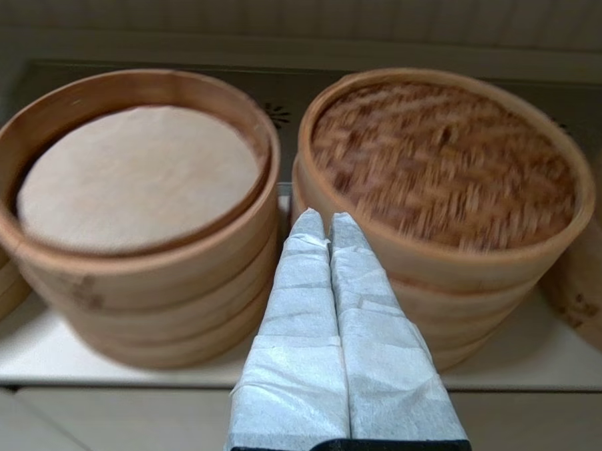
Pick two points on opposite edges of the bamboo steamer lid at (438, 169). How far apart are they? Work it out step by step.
Physical span: about 26.5 cm
Edge pixels: (334, 85), (552, 262)
Span in pixels = sqrt((552 - 334)^2 + (262 - 85)^2) = 281 px
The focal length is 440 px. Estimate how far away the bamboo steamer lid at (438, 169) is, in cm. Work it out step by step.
Depth = focal length * physical span / span in pixels = 440 * 26.5 / 281 = 41.5 cm
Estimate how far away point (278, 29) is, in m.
0.840
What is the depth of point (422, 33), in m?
0.841
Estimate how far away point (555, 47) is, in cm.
85.8
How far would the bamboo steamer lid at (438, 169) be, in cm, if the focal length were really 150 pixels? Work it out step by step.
Depth = focal length * physical span / span in pixels = 150 * 26.5 / 281 = 14.1 cm
